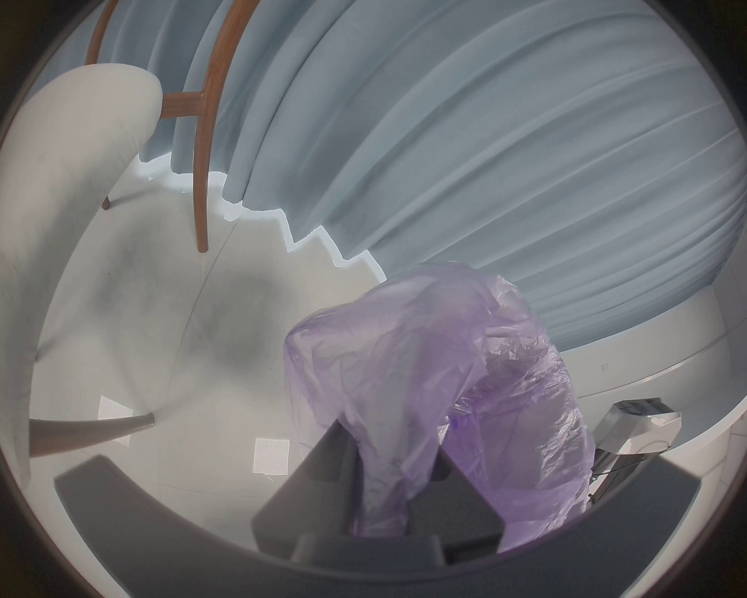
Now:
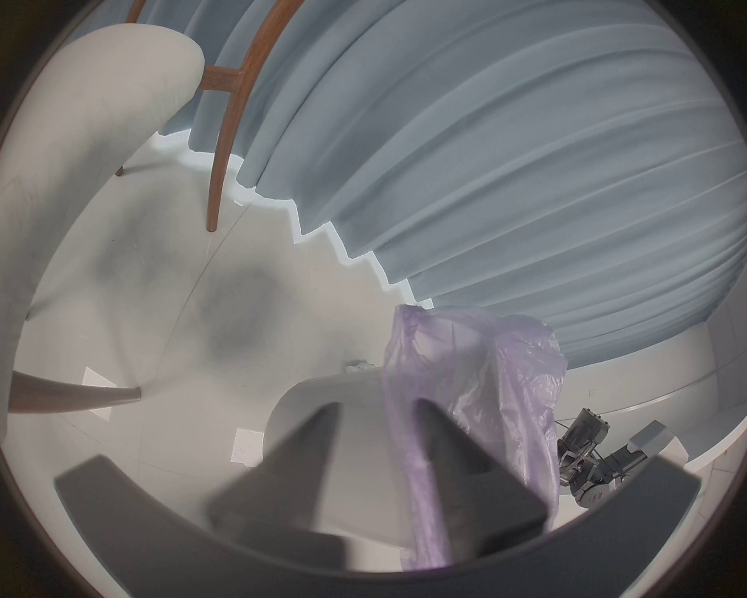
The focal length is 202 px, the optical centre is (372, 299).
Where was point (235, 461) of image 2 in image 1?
[256, 472]
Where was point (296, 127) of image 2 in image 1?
[273, 137]
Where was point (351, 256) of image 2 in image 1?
[346, 257]
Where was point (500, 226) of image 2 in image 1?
[493, 210]
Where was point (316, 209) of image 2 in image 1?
[305, 215]
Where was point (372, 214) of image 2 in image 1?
[361, 213]
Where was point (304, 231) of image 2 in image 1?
[295, 239]
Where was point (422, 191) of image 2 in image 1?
[408, 184]
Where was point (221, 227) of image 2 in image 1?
[212, 246]
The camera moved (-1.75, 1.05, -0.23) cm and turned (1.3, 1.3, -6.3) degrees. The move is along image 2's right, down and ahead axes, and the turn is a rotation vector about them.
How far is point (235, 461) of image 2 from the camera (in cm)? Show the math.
Match in image 1: (256, 472)
Lens distortion: too large to triangulate
Depth ≈ 30.9 cm
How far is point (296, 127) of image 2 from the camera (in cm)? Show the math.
Match in image 1: (273, 137)
Lens distortion: too large to triangulate
Depth ≈ 35.0 cm
